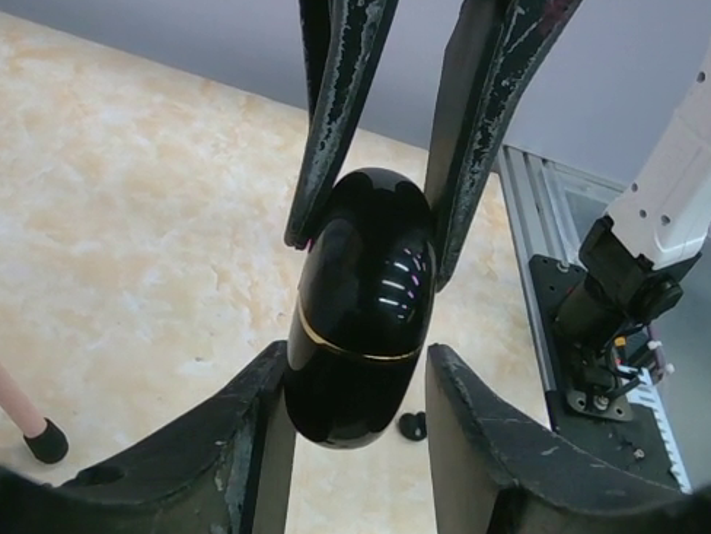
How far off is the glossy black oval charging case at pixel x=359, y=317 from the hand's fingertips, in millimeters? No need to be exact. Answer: about 48 millimetres
